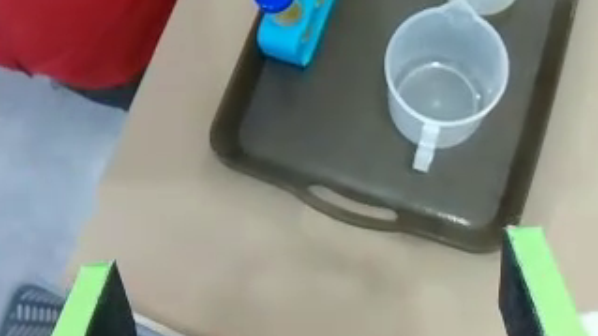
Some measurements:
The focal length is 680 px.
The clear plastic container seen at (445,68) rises 0.119 m from the tabletop.
